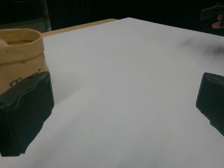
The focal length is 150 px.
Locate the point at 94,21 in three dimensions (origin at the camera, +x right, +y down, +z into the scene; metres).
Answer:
(-0.178, -0.627, 1.521)

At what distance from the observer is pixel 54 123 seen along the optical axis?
0.179 meters

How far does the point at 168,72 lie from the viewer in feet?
0.971

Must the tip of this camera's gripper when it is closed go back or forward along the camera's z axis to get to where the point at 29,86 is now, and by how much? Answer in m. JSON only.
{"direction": "back", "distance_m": 0.046}

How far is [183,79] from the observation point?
27.8 centimetres

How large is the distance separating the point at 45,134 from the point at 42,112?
0.110m

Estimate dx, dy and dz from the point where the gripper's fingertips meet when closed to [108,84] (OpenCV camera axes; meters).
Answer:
(-0.017, -0.001, 0.140)

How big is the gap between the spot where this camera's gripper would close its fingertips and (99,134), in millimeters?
84

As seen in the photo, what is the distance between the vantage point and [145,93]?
23.7cm

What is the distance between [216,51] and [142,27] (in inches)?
10.48

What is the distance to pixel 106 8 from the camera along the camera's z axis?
1.448 m

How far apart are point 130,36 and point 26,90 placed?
44.8 cm

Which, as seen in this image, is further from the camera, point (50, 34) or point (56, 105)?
point (50, 34)

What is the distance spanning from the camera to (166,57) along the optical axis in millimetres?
356

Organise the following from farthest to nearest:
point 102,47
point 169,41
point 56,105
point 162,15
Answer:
point 162,15
point 169,41
point 102,47
point 56,105

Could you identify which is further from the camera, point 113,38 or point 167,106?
point 113,38

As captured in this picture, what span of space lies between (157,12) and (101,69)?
1113 millimetres

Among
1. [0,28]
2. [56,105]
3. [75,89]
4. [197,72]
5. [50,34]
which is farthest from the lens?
[0,28]

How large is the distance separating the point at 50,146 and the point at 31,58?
0.346ft

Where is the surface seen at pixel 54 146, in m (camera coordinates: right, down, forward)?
(-0.058, 0.064, 0.155)

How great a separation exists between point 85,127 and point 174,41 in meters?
0.396

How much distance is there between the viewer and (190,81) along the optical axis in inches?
10.75

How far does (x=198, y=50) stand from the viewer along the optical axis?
0.402 metres

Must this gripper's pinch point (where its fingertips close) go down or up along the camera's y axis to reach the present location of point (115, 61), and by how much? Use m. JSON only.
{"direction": "up", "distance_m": 0.050}

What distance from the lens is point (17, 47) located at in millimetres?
170

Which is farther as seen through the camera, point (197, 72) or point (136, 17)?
point (136, 17)

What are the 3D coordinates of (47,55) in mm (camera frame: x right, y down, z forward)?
(-138, -60, 325)
